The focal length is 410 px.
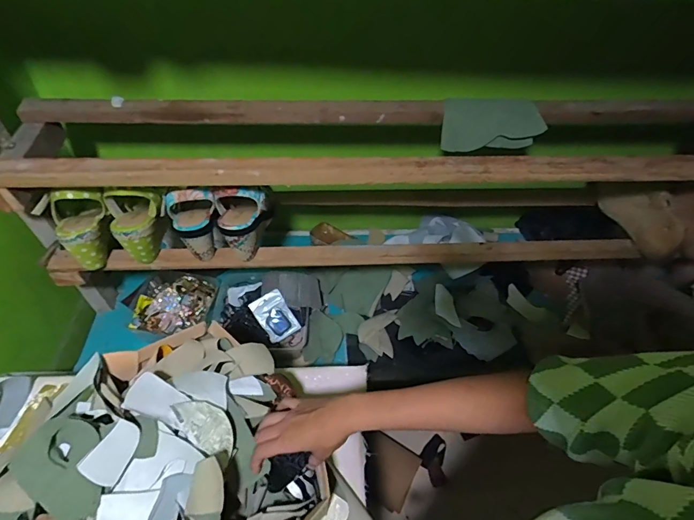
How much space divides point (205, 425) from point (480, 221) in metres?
0.933

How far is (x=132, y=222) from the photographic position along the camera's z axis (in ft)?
2.153

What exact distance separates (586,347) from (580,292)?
145 mm

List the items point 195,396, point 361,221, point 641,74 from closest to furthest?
point 195,396
point 641,74
point 361,221

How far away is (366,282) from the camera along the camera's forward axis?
38.67 inches

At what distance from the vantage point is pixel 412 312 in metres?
0.943

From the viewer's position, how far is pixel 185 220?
2.168ft

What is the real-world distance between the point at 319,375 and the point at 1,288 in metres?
0.559

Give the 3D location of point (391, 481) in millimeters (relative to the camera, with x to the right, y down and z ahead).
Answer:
(140, 700, 1286)

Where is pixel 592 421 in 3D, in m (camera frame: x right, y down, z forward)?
(0.197, 0.130, 0.326)

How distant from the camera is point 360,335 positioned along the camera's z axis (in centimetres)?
89.6

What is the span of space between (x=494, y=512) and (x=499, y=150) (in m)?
1.092

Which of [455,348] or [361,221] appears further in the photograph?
[361,221]

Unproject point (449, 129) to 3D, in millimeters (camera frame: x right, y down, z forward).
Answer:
(181, -231, 718)

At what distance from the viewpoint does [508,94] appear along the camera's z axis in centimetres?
98.2

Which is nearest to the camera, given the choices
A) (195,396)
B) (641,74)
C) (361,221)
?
(195,396)

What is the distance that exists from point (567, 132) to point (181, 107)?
0.827 meters

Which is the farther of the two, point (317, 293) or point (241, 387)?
point (317, 293)

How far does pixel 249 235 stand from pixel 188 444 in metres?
0.325

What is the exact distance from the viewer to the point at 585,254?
0.788 meters

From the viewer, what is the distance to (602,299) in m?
0.976

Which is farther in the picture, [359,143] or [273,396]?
[359,143]

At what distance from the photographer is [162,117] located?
27.01 inches
